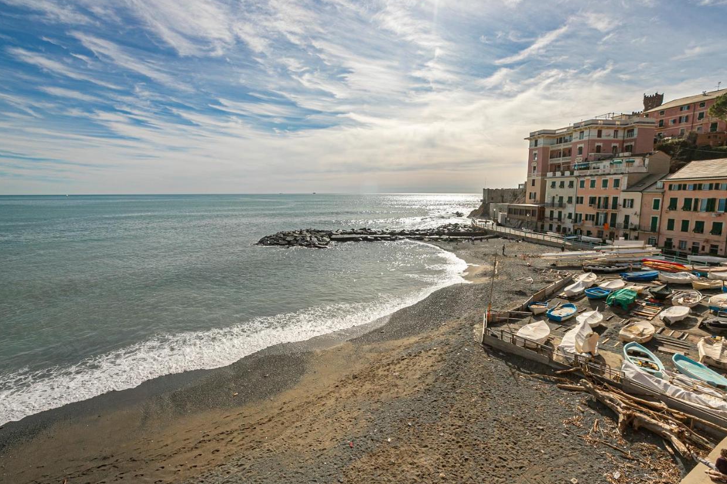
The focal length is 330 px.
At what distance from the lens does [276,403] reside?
1639 cm

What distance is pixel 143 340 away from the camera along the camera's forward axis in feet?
75.9

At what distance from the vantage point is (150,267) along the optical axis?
43.8 meters

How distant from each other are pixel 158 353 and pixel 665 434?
84.9 ft

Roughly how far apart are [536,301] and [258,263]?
3512cm

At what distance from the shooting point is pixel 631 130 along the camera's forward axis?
52051 millimetres

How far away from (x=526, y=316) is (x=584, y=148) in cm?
4323

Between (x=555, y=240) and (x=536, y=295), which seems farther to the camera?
(x=555, y=240)

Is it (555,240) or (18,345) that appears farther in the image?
(555,240)

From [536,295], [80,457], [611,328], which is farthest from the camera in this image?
[536,295]

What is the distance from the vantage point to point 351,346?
2258cm

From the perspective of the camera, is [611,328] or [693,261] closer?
[611,328]

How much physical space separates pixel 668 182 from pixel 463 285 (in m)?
27.2

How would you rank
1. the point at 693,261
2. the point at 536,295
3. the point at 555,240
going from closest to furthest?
1. the point at 536,295
2. the point at 693,261
3. the point at 555,240

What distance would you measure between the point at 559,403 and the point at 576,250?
36.6 metres

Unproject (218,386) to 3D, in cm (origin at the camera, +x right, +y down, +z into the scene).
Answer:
(-788, 789, 1803)

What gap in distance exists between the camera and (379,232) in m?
75.8

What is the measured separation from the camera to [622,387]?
1476cm

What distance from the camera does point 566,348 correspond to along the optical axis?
17315 millimetres

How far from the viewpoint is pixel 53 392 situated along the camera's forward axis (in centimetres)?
1753

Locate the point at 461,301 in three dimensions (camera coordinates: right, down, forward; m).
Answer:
(8.80, 5.42, 30.12)

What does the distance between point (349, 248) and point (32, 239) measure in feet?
213

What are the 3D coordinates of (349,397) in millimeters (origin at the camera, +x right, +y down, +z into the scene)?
(-673, 7594, 16175)
